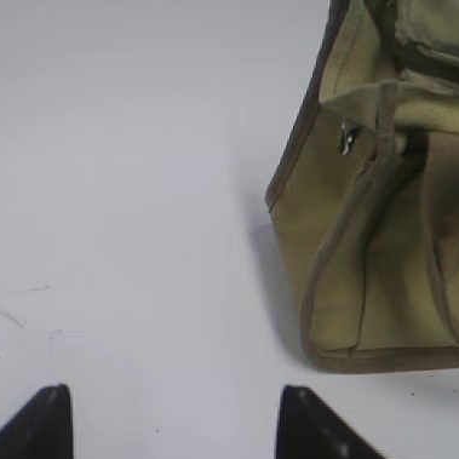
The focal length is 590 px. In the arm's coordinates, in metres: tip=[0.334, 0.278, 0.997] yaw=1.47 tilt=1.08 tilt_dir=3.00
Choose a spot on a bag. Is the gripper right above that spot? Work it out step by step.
Bag: at (408, 193)
Where the gripper would land: below the picture
Offset right in the picture ≈ 0.078 m
Offset up in the picture ≈ 0.093 m
Picture right, in the arm's axes = (cos(yaw), sin(yaw)) = (cos(1.47), sin(1.47)) = (0.101, 0.995)
Picture up, in the arm's axes = (-sin(yaw), cos(yaw)) = (-0.995, 0.101)
Move = offset right × picture right + offset up × picture up = 0.078 × (0.101, 0.995) + 0.093 × (-0.995, 0.101) = (-0.085, 0.087) m
Target = tip + move = (0.334, 0.278) + (-0.085, 0.087) = (0.249, 0.365) m
Distance to move = √((-0.085)² + 0.087²) = 0.122 m
Lined up (within 0.02 m)? 0.122 ≥ 0.02, so no
